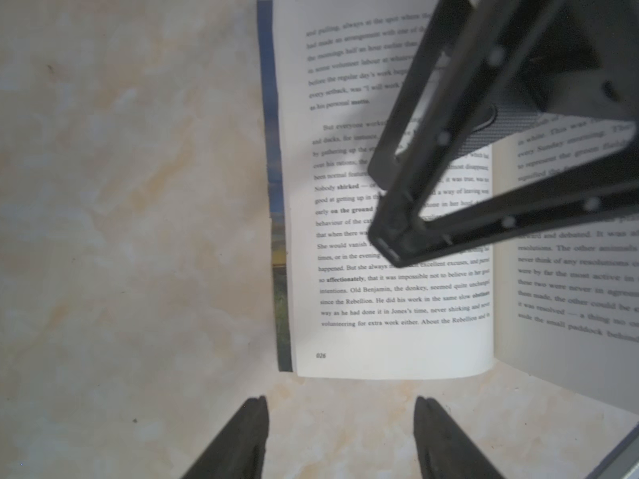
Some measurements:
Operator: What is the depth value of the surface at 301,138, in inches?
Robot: Approximately 6 in.
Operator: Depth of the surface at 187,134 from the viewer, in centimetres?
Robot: Approximately 16 cm.
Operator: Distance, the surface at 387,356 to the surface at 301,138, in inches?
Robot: Approximately 5 in.
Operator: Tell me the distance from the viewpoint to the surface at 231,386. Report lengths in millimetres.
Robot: Approximately 165 mm.
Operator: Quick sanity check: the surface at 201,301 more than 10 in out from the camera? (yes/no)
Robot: No.
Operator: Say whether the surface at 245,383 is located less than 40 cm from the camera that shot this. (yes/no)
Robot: Yes.
